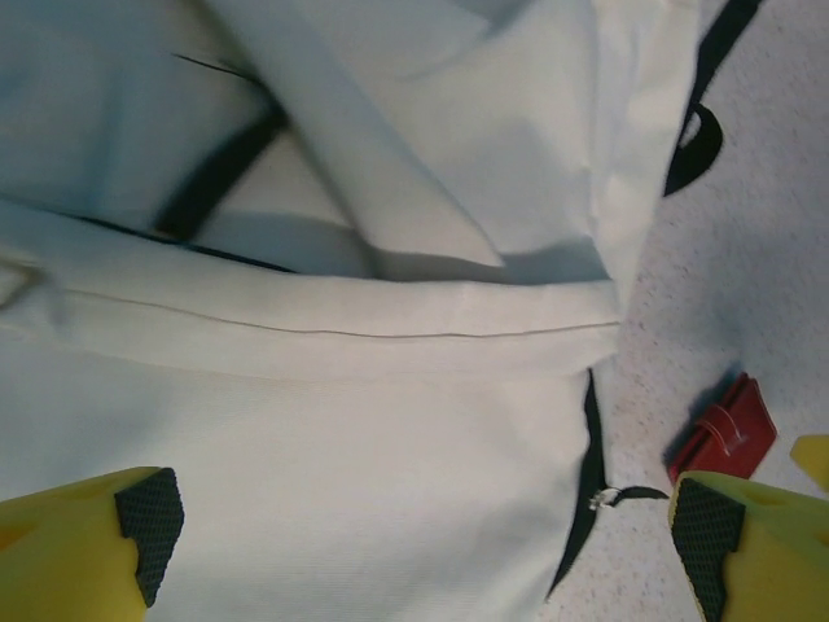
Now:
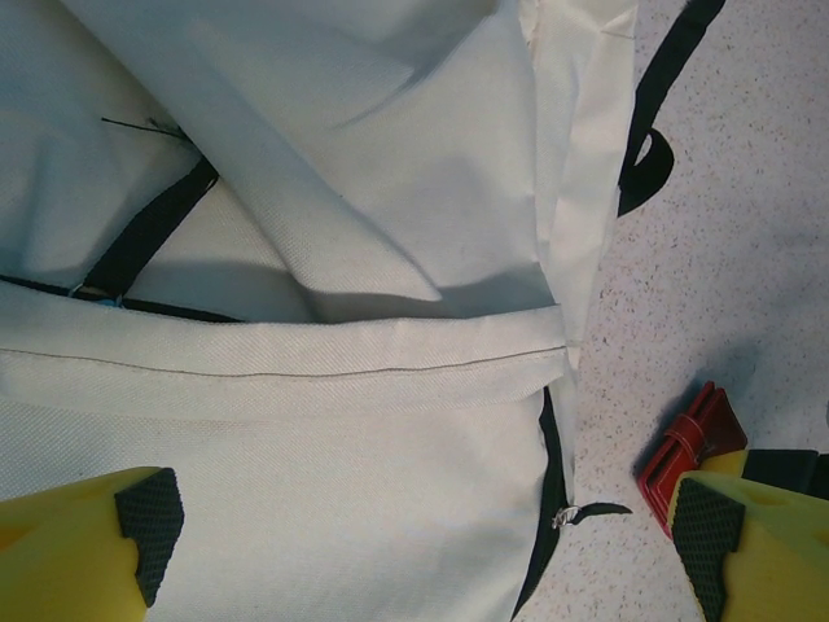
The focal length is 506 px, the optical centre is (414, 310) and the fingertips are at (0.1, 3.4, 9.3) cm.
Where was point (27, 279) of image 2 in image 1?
[98, 218]
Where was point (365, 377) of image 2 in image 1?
[426, 341]
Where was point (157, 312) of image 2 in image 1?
[226, 258]
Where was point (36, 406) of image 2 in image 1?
[102, 355]
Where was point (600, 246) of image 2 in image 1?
[647, 226]
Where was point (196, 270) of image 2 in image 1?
[263, 220]
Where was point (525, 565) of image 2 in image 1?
[561, 546]
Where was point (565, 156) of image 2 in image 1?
[620, 129]
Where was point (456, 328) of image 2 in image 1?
[518, 296]
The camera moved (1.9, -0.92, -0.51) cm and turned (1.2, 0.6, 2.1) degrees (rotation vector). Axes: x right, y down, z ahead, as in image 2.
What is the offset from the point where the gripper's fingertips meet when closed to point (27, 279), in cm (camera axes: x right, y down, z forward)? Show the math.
In image 1: (98, 218)
Lens distortion: small
Corrected for the turn = (98, 218) rotated by (-1.2, -0.6, -2.1) degrees = (89, 240)
Parallax in x = 89 - 27 = 62 px
Pixels from centre = 89 - 414 = -325 px
Depth = (focal length × move right - pixels from centre × move ahead) / parallax = (506 × 1.9 - (-325) × (-0.51)) / 62 = (961.4 - 165.75) / 62 = 795.65 / 62 = 12.8 cm
Right of the camera = (x - centre x) × depth / focal length = (27 - 414) × 12.8 / 506 = -9.8 cm
Down from the camera = (y - centre y) × depth / focal length = (279 - 310) × 12.8 / 506 = -0.8 cm
From the fingertips = (right, down, depth) - fingertips = (-9.8, -0.8, 12.8) - (0.1, 3.4, 9.3) = (-9.9, -4.2, 3.5) cm
Would closing now pinch that exact spot? no
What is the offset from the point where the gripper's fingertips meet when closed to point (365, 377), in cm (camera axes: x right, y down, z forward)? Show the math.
In image 1: (426, 341)
Lens distortion: small
Corrected for the turn = (426, 341) rotated by (-1.2, -0.6, -2.1) degrees = (422, 351)
Parallax in x = 422 - 365 = 57 px
Pixels from centre = 422 - 414 = 8 px
Depth = (focal length × move right - pixels from centre × move ahead) / parallax = (506 × 1.9 - 8 × (-0.51)) / 57 = (961.4 - (-4.08)) / 57 = 965.48 / 57 = 16.9 cm
Right of the camera = (x - centre x) × depth / focal length = (365 - 414) × 16.9 / 506 = -1.6 cm
Down from the camera = (y - centre y) × depth / focal length = (377 - 310) × 16.9 / 506 = 2.2 cm
From the fingertips = (right, down, depth) - fingertips = (-1.6, 2.2, 16.9) - (0.1, 3.4, 9.3) = (-1.7, -1.2, 7.6) cm
Would closing now pinch that exact spot? no
